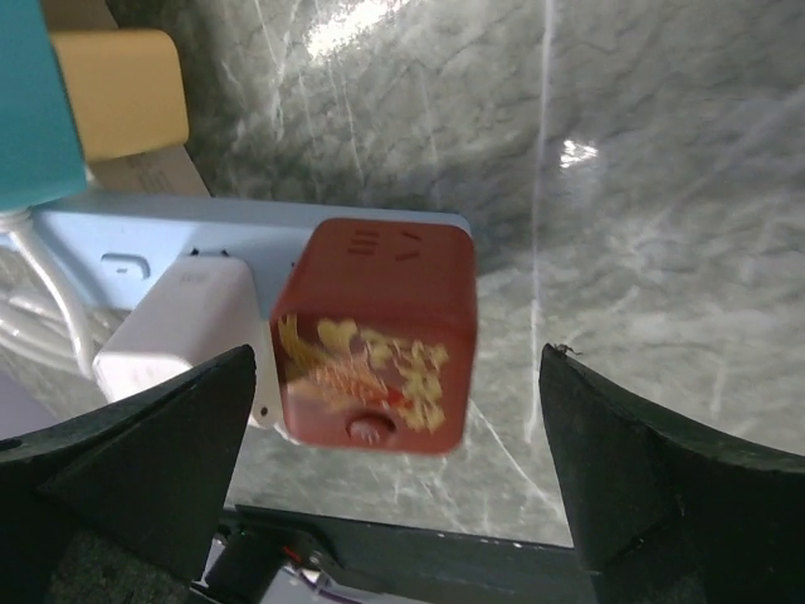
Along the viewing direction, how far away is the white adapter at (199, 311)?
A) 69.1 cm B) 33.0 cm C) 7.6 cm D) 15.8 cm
D

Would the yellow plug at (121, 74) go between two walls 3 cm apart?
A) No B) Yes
A

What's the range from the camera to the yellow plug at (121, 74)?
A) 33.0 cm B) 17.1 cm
B

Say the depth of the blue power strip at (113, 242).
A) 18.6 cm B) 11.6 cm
A

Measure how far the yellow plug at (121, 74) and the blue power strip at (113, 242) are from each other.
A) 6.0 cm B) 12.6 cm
A

